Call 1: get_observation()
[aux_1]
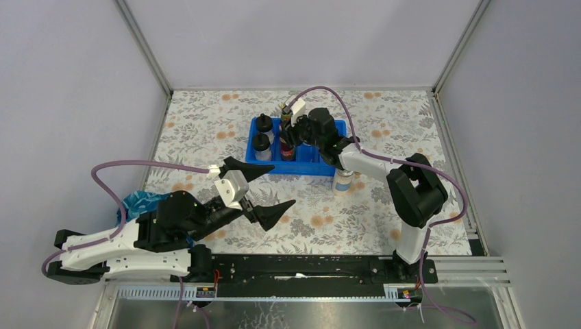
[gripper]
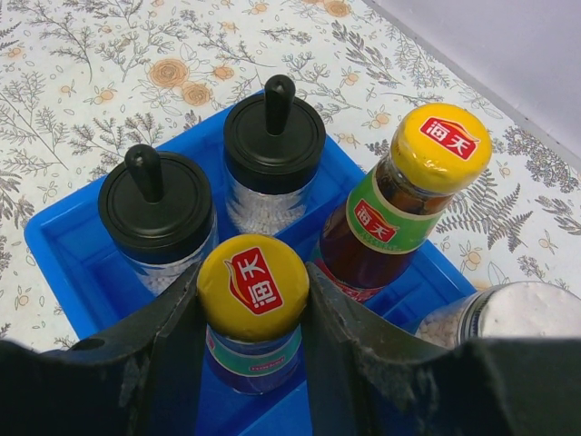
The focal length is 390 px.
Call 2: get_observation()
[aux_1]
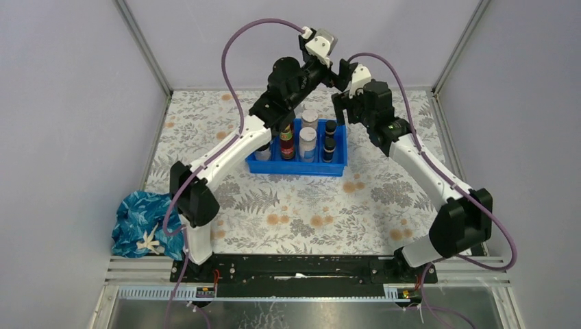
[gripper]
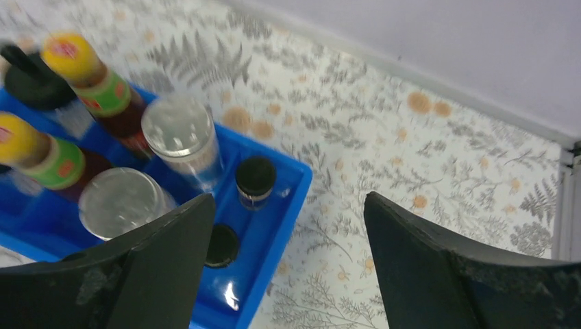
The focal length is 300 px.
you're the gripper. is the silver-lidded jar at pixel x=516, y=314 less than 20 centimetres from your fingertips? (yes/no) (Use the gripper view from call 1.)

Yes

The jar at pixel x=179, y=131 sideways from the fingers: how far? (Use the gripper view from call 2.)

9.5 centimetres to the left

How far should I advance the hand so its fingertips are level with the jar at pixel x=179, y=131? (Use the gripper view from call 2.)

10.2 centimetres

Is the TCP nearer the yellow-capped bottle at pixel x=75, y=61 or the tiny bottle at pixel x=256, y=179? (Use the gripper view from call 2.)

The tiny bottle

